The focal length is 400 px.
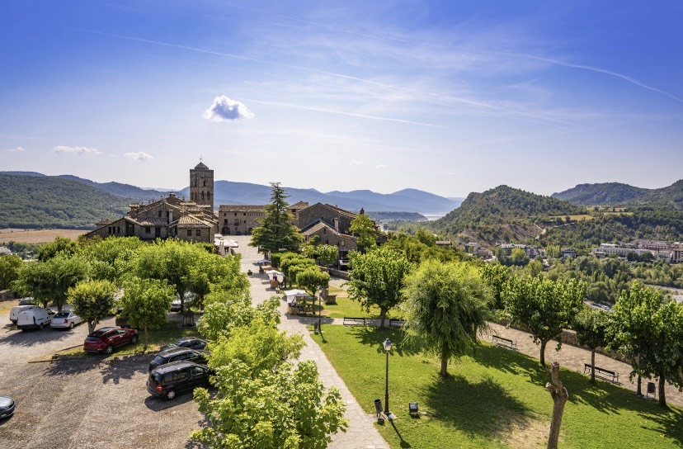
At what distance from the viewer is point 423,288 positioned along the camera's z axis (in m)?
23.1

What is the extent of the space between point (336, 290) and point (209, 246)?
64.2 ft

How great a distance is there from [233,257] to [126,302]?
1246 cm

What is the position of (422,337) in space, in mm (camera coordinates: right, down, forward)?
(4581, 6349, 22766)

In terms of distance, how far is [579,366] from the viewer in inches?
1134

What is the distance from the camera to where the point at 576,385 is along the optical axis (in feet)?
81.1

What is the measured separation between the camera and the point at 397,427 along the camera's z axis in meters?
17.1

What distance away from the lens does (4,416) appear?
1698 centimetres

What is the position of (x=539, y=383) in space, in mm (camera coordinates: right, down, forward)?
(11800, 9445, 24016)

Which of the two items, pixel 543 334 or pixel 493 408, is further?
pixel 543 334

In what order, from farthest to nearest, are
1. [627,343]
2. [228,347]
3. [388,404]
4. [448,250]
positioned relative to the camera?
[448,250], [627,343], [388,404], [228,347]

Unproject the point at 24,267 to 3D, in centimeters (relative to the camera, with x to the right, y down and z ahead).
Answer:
(-2402, 328, 3058)

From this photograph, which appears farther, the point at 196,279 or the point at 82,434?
the point at 196,279

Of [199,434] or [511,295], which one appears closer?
[199,434]

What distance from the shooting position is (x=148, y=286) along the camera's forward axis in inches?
990

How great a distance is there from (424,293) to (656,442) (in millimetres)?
11902

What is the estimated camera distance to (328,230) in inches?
2761

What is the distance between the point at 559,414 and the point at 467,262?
44.7ft

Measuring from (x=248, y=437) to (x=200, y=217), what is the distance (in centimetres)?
7019

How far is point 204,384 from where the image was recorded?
1989 cm

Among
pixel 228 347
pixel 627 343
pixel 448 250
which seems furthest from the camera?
pixel 448 250

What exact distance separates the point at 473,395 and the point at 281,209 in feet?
157

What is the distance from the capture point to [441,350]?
2298cm
